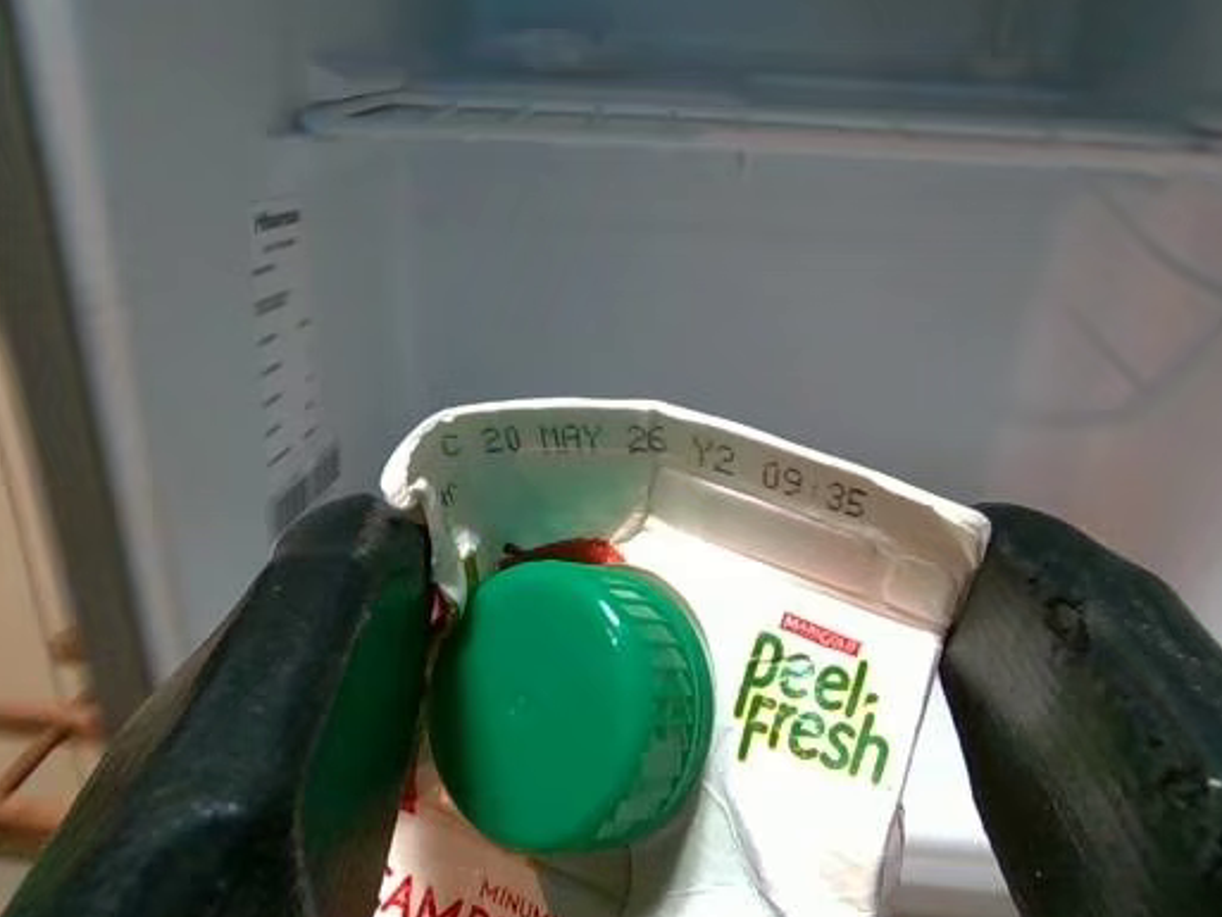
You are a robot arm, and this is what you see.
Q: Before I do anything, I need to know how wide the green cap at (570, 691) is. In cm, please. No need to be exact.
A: 3
